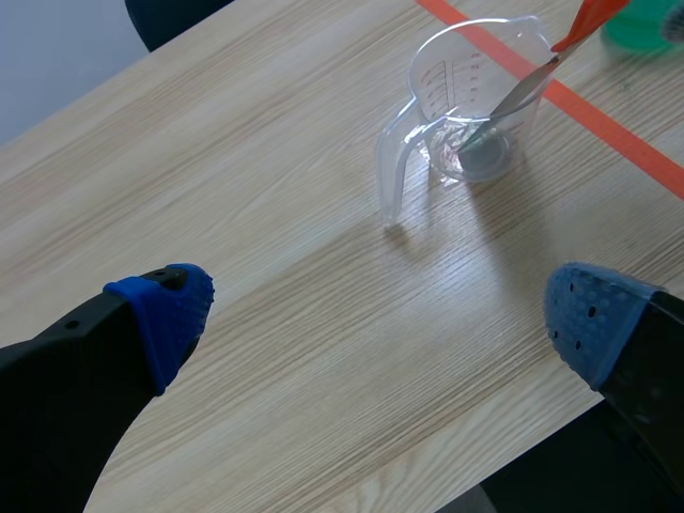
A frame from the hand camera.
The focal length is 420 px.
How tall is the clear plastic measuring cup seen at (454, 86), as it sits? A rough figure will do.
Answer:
Around 9 centimeters
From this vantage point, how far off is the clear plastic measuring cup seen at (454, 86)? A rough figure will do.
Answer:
Around 33 centimeters
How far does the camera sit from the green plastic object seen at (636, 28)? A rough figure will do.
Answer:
Around 33 centimeters
